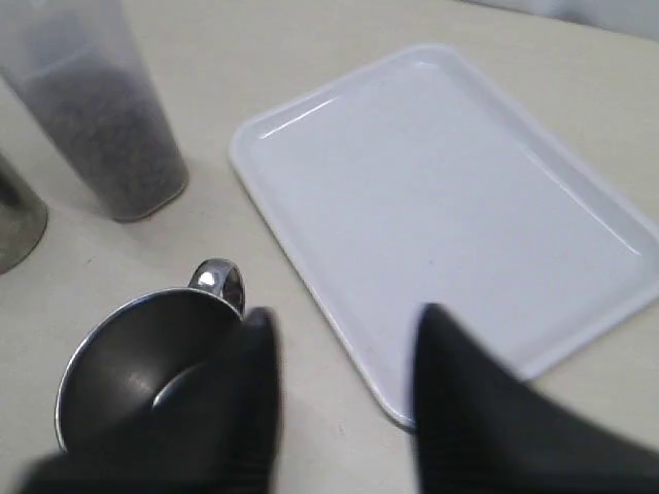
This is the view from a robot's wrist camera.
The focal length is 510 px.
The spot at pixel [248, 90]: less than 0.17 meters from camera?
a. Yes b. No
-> b
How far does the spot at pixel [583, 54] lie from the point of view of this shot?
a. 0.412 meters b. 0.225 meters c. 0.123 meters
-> a
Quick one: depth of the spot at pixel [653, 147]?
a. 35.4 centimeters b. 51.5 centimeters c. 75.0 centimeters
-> a
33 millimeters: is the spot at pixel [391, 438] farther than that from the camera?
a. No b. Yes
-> b
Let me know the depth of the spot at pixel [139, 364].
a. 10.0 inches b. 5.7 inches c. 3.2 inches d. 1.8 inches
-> a
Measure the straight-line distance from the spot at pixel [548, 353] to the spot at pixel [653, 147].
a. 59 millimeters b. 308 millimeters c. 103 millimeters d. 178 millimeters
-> d
